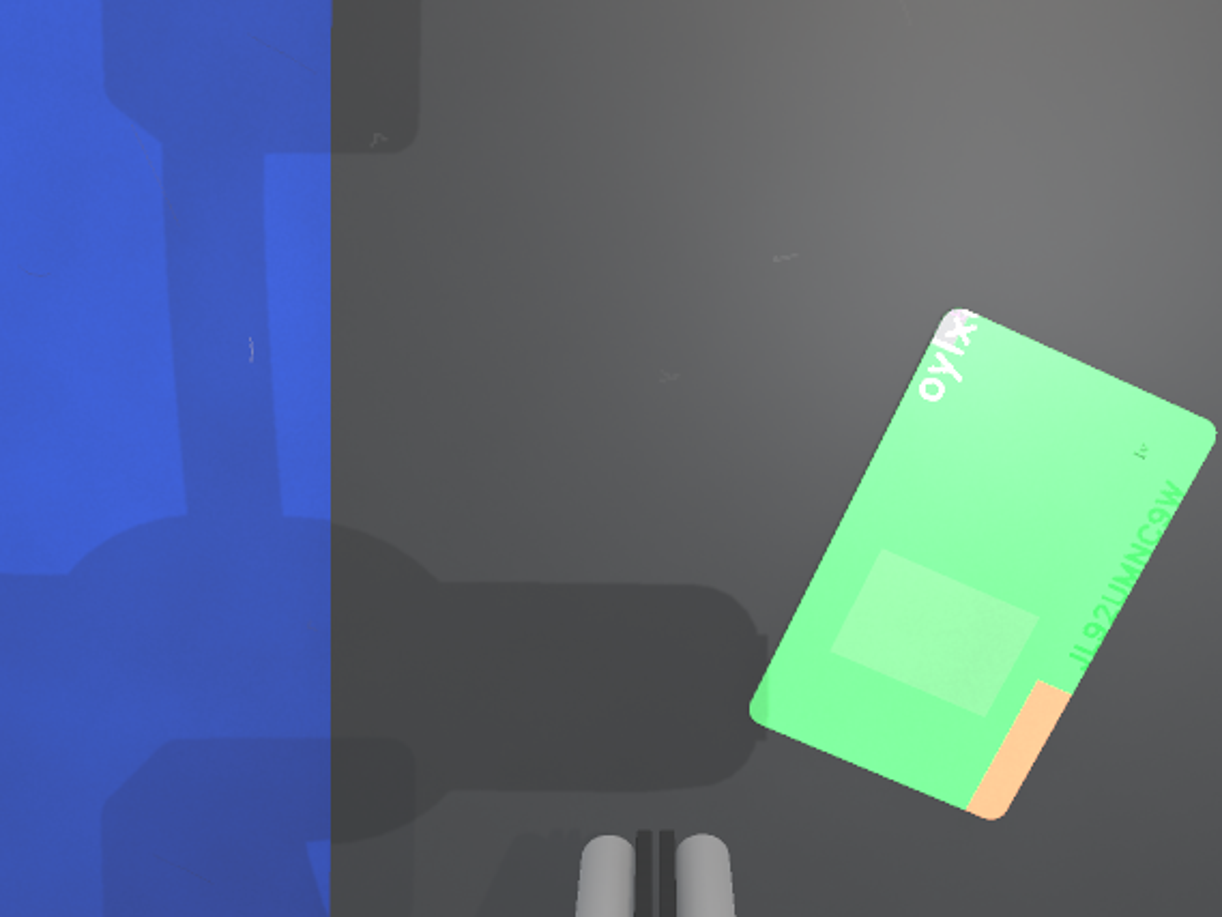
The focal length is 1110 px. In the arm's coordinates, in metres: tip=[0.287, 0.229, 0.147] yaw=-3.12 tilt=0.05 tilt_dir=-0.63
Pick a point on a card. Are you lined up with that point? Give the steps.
Card: at (980, 563)
Spot straight below the gripper: (666, 681)
Error right in the picture ≈ 0.057 m
Error up in the picture ≈ 0.024 m
Picture right, in the arm's axes = (cos(yaw), sin(yaw)) = (cos(-3.12), sin(-3.12)) = (-1.000, -0.022)
Picture up, in the arm's axes = (-sin(yaw), cos(yaw)) = (0.022, -1.000)
Move = error right * picture right + error up * picture up = 0.057 * (-1.000, -0.022) + 0.024 * (0.022, -1.000) = (-0.056, -0.025) m
Target = tip + move = (0.287, 0.229) + (-0.056, -0.025) = (0.231, 0.204) m
Length of the move = sqrt((-0.056)^2 + (-0.025)^2) = 0.061 m
Lined up (within 0.02 m)? 0.061 >= 0.02, so no
